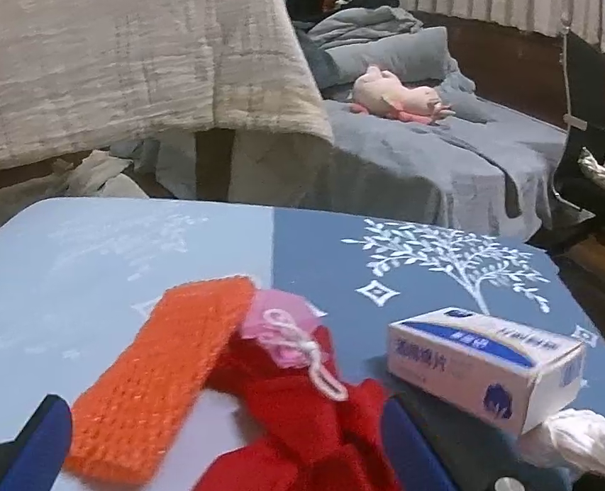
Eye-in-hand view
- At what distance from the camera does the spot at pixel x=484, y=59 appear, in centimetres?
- 262.4 centimetres
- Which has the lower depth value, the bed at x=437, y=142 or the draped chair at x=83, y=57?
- The draped chair
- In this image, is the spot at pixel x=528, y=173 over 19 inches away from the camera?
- Yes
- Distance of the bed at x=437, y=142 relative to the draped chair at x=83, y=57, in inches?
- 33.4 inches
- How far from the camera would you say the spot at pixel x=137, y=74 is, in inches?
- 21.2 inches
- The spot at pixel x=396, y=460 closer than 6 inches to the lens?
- Yes
